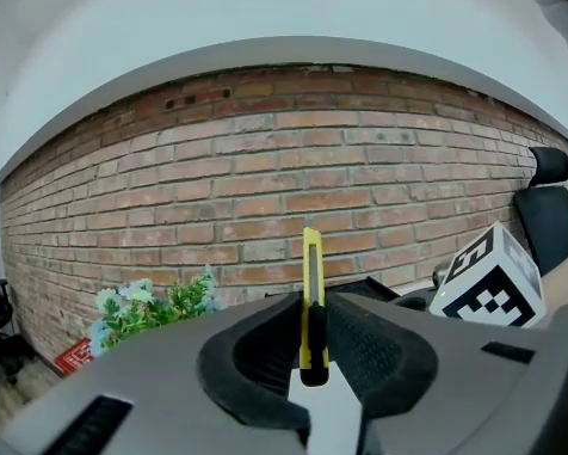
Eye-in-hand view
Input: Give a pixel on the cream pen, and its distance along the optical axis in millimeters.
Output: not found
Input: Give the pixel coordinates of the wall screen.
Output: no wall screen in this image
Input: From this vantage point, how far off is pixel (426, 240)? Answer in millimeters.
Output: about 449 millimetres
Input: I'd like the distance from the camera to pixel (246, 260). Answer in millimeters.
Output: about 479 millimetres
